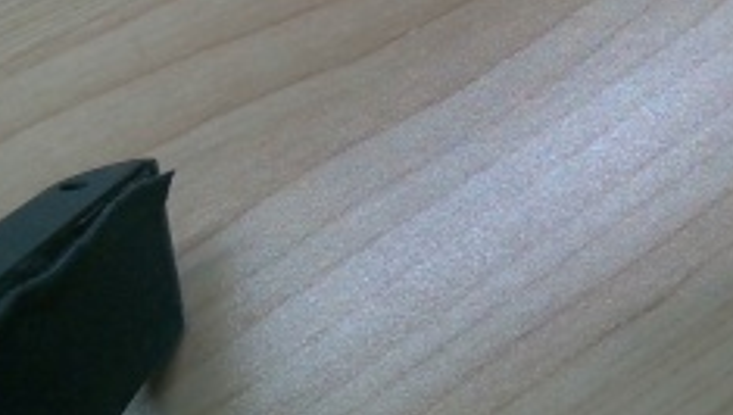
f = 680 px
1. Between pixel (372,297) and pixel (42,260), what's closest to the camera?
pixel (42,260)
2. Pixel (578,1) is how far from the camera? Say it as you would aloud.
eleven centimetres
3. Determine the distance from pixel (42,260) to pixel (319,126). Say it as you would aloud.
five centimetres
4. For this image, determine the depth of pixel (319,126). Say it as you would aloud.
eleven centimetres
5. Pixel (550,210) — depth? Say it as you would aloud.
ten centimetres
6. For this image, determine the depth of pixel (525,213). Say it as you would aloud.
ten centimetres
